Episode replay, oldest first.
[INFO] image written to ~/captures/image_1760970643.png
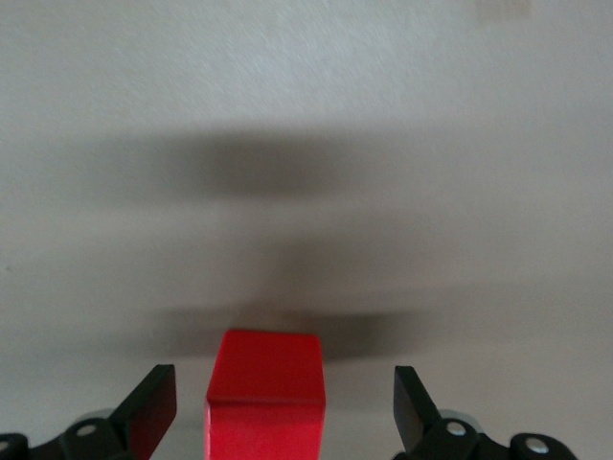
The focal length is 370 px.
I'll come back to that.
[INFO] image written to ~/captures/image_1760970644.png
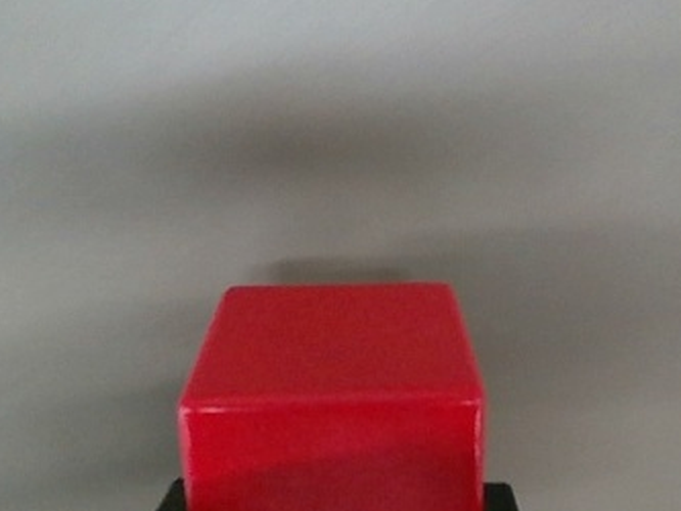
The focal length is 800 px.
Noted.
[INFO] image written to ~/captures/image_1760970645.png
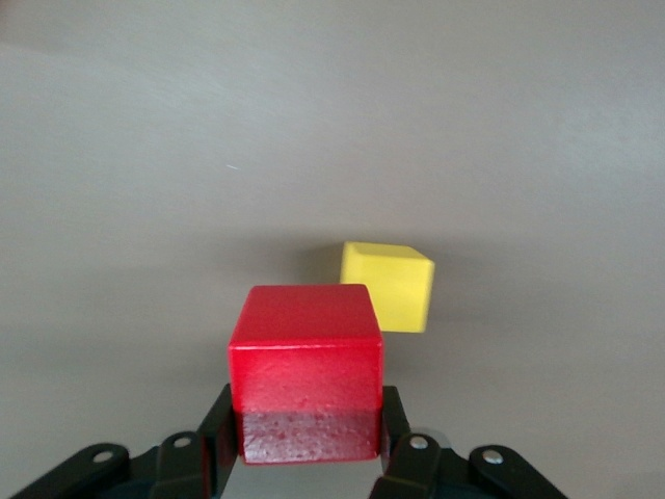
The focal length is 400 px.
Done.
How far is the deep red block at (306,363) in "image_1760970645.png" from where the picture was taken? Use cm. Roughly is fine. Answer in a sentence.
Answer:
Along the camera's viewing axis, the deep red block at (306,363) in "image_1760970645.png" is 13 centimeters out.
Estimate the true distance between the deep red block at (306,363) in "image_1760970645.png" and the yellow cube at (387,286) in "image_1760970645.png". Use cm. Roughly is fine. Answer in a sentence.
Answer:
Going straight from the deep red block at (306,363) in "image_1760970645.png" to the yellow cube at (387,286) in "image_1760970645.png" covers 13 centimeters.
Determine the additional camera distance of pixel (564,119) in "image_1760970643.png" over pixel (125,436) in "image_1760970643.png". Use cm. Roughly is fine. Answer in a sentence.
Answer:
Along the viewing axis, pixel (564,119) in "image_1760970643.png" lies beyond pixel (125,436) in "image_1760970643.png" by 6 centimeters.
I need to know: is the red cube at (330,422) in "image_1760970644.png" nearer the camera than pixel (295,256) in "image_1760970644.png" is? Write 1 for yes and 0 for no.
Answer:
1
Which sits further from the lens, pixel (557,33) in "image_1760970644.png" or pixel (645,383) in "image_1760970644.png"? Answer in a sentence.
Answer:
Ranking pixel (645,383) in "image_1760970644.png" and pixel (557,33) in "image_1760970644.png" by depth, the farther comes out as pixel (645,383) in "image_1760970644.png".
